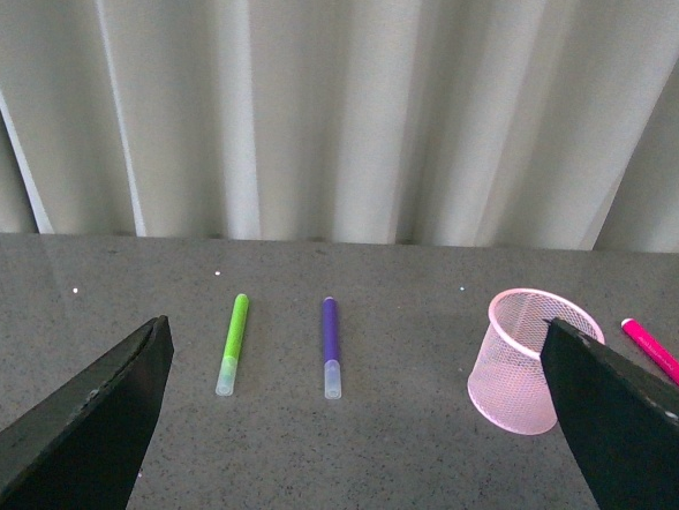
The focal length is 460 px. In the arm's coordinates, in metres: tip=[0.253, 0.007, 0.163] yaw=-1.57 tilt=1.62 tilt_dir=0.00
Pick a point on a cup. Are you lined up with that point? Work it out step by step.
Cup: pixel (519, 354)
Where the gripper would land if lowered vertically: below the image
Error right in the image ~ 0.162 m
Error up in the image ~ 0.198 m
Image right, in the arm's axes = (cos(yaw), sin(yaw)) = (cos(-1.57), sin(-1.57)) = (0.001, -1.000)
Image up, in the arm's axes = (-sin(yaw), cos(yaw)) = (1.000, 0.001)
Move = error right * image right + error up * image up = 0.162 * (0.001, -1.000) + 0.198 * (1.000, 0.001) = (0.198, -0.162) m
Target = tip + move = (0.253, 0.007) + (0.198, -0.162) = (0.451, -0.155) m
Distance to move = sqrt(0.198**2 + (-0.162)**2) = 0.256 m
Lined up (within 0.02 m)? 0.256 >= 0.02, so no
